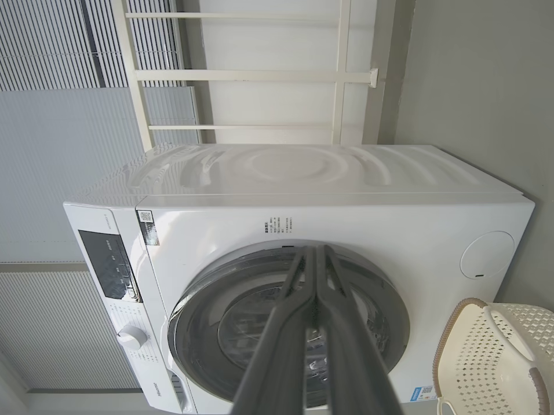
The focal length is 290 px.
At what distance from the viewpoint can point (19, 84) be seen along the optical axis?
100.2 cm

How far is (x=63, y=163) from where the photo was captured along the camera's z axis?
3.590 feet

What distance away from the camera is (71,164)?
3.581 ft

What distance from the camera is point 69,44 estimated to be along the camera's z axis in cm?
95.2

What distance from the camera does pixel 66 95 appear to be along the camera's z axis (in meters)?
0.991

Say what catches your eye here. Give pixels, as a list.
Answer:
- machine (341, 173)
- white railing (249, 75)
